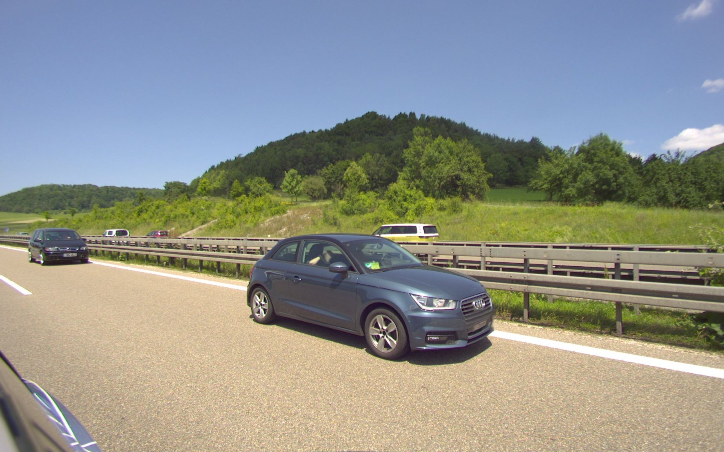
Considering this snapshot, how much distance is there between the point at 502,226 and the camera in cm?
3002

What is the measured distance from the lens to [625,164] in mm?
47150

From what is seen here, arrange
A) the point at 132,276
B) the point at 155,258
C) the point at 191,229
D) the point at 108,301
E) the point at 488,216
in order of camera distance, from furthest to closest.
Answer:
the point at 191,229 → the point at 488,216 → the point at 155,258 → the point at 132,276 → the point at 108,301

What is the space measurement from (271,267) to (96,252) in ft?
75.5

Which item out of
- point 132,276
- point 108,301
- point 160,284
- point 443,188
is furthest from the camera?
point 443,188

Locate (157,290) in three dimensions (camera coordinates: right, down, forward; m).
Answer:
(-5.04, 1.63, 9.55)

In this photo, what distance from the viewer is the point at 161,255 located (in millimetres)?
15741

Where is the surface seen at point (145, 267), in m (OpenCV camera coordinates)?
(-9.13, 1.82, 16.28)

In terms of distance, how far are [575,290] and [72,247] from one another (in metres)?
20.2

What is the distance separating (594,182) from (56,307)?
53.2m

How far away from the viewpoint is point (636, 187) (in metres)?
52.3

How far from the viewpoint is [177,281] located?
11.3m

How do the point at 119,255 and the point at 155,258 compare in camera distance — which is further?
the point at 119,255

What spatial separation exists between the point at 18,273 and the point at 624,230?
31606 mm

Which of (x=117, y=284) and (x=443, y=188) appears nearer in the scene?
(x=117, y=284)

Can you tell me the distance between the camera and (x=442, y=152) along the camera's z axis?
57.3 meters

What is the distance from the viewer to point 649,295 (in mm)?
5094

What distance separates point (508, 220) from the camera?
31378 mm

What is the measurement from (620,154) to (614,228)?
101 feet

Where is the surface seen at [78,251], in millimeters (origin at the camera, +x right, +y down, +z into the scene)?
(-12906, 1224, 17492)

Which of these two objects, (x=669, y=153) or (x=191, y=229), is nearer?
(x=669, y=153)

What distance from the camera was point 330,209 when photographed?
49234 mm

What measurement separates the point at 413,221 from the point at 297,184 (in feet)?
93.7
